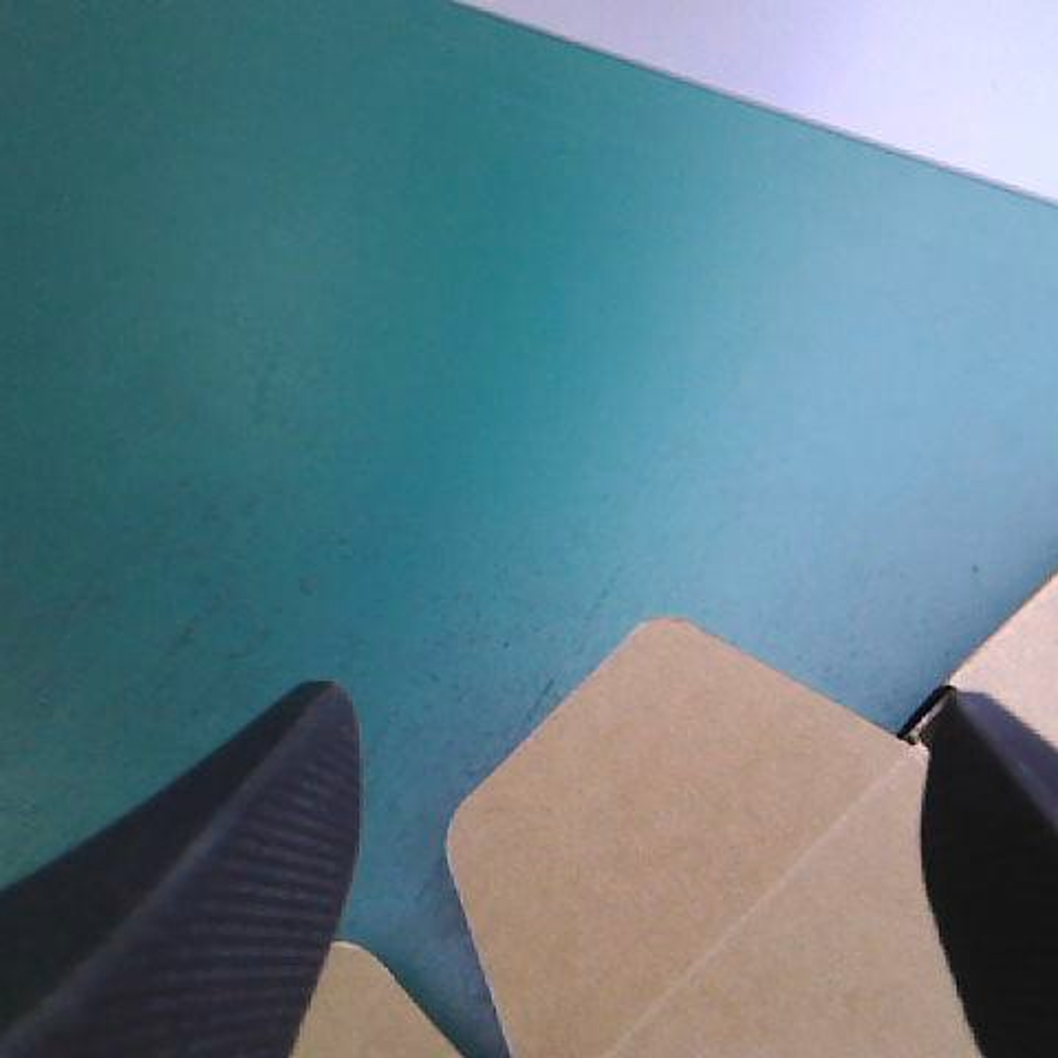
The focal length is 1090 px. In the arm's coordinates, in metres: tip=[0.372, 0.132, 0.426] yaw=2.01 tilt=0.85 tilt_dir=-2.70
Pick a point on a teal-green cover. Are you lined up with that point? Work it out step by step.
Teal-green cover: at (397, 347)
Going straight down, the gripper lands at: (622, 975)
Error right in the picture ≈ -0.118 m
Error up in the picture ≈ 0.282 m
Picture right, in the arm's axes = (cos(yaw), sin(yaw)) = (cos(2.01), sin(2.01)) = (-0.425, 0.905)
Picture up, in the arm's axes = (-sin(yaw), cos(yaw)) = (-0.905, -0.425)
Move = error right × picture right + error up × picture up = -0.118 × (-0.425, 0.905) + 0.282 × (-0.905, -0.425) = (-0.205, -0.227) m
Goal = tip + move = (0.372, 0.132) + (-0.205, -0.227) = (0.167, -0.095) m
Length of the move = √((-0.205)² + (-0.227)²) = 0.306 m
Lined up (within 0.02 m)? 0.306 ≥ 0.02, so no
